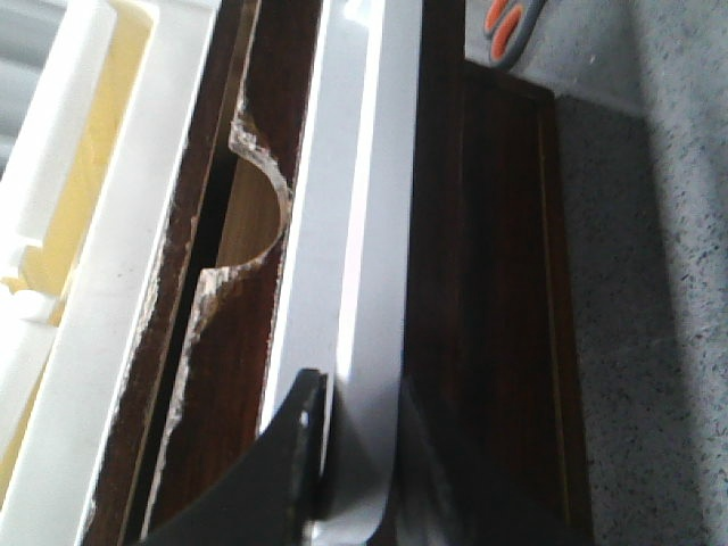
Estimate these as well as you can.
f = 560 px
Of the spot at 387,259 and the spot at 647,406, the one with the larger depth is the spot at 647,406.
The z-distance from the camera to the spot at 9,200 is 23.0 centimetres.
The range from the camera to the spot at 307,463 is 7.8 centimetres.
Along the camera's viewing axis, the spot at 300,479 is 7.6 centimetres out.
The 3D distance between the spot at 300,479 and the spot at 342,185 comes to 7.5 centimetres.
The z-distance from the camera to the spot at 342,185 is 13.6 centimetres.
